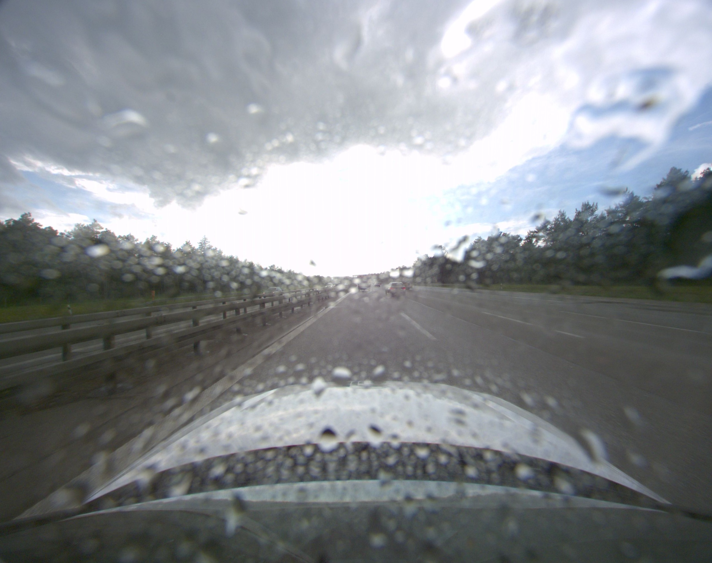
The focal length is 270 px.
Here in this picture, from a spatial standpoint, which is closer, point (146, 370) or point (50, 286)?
point (146, 370)

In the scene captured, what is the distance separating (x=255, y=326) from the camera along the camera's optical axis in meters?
9.54

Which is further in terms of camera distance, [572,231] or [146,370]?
[572,231]

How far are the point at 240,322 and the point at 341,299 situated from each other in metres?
17.4

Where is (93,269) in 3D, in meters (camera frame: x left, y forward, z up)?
(47.02, 46.82, 1.76)

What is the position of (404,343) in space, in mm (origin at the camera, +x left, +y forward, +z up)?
(-1063, 6524, -1542)

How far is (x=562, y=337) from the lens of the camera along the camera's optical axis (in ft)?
22.7

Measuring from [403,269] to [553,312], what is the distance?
3612 centimetres

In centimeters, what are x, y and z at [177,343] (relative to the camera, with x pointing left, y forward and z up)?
(338, 490, -116)

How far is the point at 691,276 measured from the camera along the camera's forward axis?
32.6 m

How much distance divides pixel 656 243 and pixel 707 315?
1004 inches

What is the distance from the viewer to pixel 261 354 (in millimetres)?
5733

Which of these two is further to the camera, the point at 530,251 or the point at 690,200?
the point at 530,251

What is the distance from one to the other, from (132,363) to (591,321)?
41.7 ft

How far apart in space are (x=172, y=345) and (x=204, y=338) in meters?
0.88

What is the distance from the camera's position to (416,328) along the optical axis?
27.1 ft

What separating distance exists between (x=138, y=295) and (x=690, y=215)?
87.4 meters

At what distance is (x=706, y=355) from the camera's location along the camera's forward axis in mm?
5153

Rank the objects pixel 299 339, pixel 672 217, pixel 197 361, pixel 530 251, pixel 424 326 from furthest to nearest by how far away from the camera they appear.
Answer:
pixel 530 251
pixel 672 217
pixel 424 326
pixel 299 339
pixel 197 361

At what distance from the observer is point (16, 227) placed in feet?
116

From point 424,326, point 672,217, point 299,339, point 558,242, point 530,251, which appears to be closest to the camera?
point 299,339

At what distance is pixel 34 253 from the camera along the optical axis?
3843cm

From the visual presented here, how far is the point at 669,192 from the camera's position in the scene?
92.4 ft
